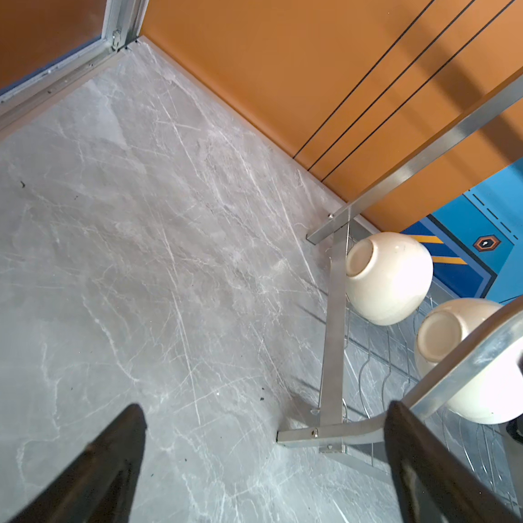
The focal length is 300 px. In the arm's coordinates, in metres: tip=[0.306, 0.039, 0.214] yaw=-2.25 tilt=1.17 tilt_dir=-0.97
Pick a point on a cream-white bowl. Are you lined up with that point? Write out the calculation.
Cream-white bowl: pixel (390, 265)
Where the gripper would land if lowered straight down: (120, 451)
Gap right in the image ≈ 0.224 m
Gap up in the image ≈ 0.170 m
Image right, in the arm's axes = (cos(yaw), sin(yaw)) = (cos(-2.25), sin(-2.25)) = (-0.628, -0.778)
Image up, in the arm's axes = (-sin(yaw), cos(yaw)) = (0.778, -0.628)
Move = gap right × image right + gap up × image up = 0.224 × (-0.628, -0.778) + 0.170 × (0.778, -0.628) = (-0.008, -0.281) m
New position = tip + move = (0.306, 0.039) + (-0.008, -0.281) = (0.298, -0.242) m
Distance to move = √((-0.008)² + (-0.281)²) = 0.281 m
Lined up (within 0.02 m)? 0.281 ≥ 0.02, so no
